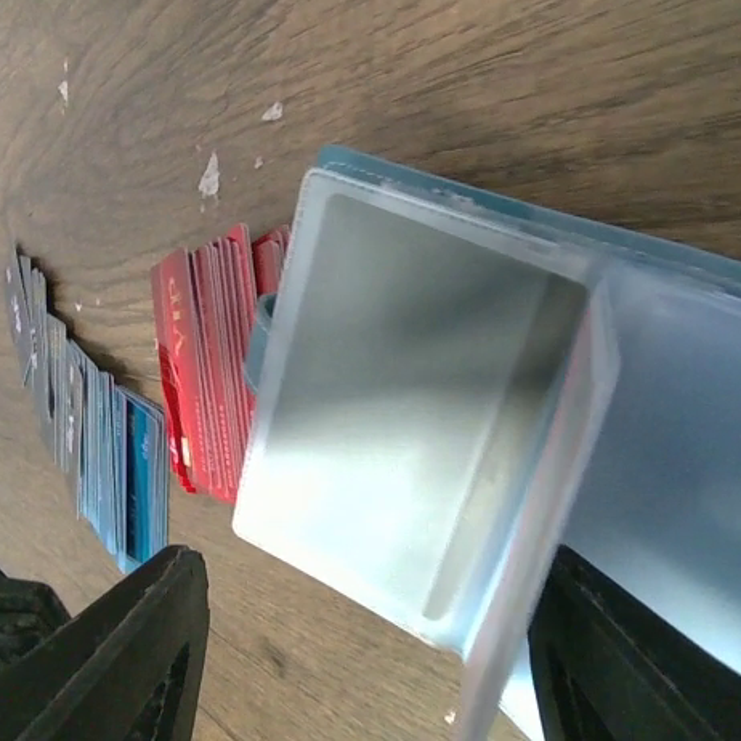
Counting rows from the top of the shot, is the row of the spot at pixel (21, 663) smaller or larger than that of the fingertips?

Larger.

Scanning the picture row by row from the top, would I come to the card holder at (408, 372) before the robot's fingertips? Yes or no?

Yes.

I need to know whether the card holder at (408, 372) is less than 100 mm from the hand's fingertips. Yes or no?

Yes.

